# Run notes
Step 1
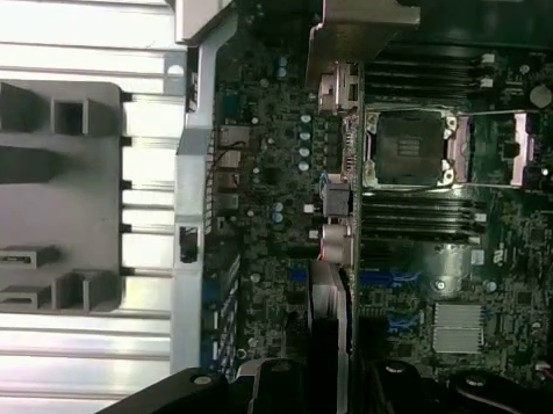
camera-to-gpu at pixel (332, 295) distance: 14 centimetres.
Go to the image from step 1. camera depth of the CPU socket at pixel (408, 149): 39 centimetres.
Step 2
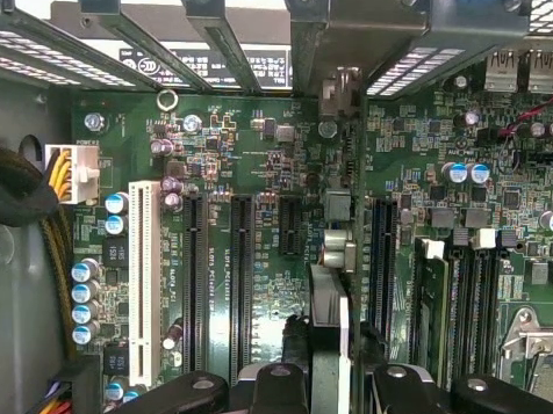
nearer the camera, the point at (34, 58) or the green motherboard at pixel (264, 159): The point at (34, 58).
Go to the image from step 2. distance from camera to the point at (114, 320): 21 centimetres.
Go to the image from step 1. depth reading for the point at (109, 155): 42 centimetres.
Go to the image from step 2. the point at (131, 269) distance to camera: 20 centimetres.
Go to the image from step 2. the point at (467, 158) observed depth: 20 centimetres.
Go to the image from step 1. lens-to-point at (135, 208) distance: 43 centimetres.
